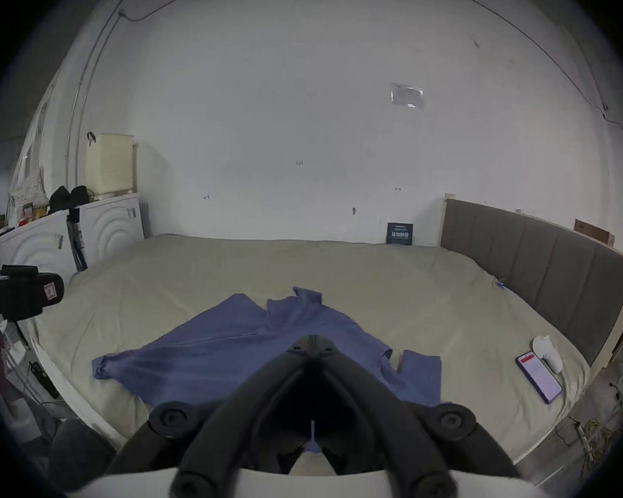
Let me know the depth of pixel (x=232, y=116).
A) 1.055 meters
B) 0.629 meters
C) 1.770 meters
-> A) 1.055 meters
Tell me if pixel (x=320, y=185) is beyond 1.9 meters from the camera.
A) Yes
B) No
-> B) No
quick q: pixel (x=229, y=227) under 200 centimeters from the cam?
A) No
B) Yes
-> B) Yes
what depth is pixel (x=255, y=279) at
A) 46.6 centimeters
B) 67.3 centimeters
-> B) 67.3 centimeters
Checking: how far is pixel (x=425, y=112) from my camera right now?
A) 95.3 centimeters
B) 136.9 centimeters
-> A) 95.3 centimeters
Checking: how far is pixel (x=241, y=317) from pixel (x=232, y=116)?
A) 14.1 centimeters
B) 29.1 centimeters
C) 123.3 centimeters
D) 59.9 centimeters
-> C) 123.3 centimeters
